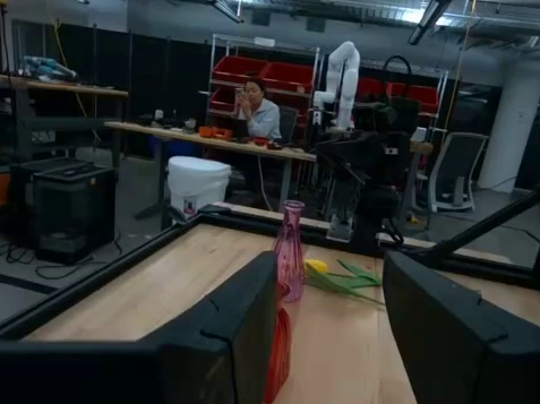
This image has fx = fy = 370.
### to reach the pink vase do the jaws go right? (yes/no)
no

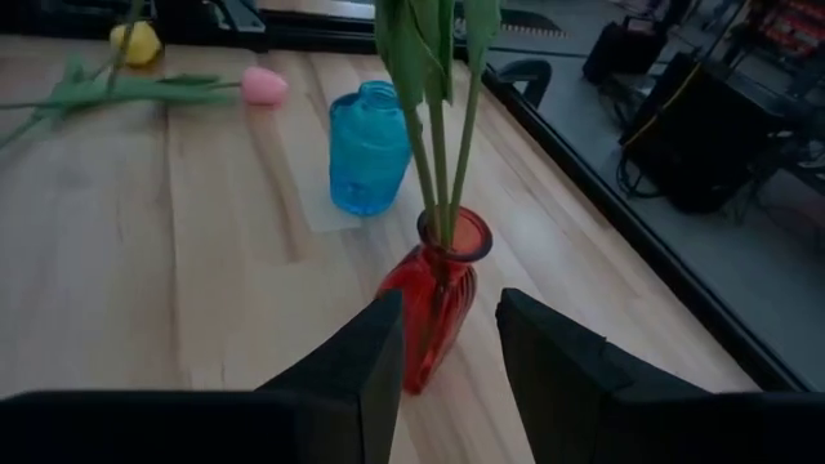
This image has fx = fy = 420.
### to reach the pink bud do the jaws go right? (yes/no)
no

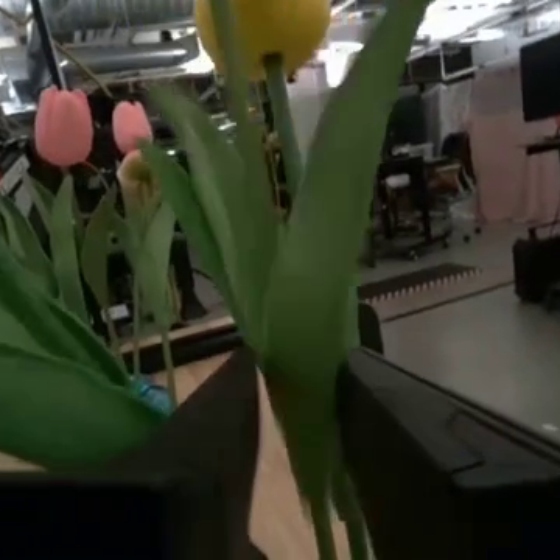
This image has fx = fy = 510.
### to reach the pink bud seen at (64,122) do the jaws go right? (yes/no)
no

